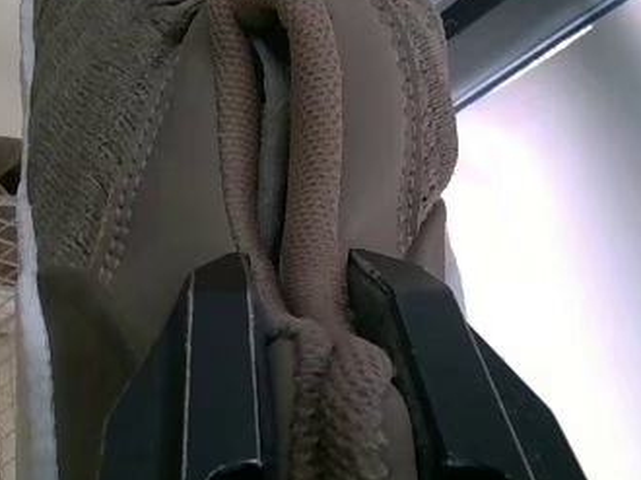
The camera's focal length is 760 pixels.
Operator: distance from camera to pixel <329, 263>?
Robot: approximately 9.4 cm
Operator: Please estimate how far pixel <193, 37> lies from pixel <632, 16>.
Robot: approximately 100.8 cm
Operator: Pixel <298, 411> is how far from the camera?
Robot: approximately 7.2 cm
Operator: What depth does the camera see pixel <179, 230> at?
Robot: approximately 9.9 cm
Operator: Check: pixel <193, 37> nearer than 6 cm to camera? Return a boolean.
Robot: false
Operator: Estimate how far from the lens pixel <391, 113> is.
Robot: approximately 10.9 cm
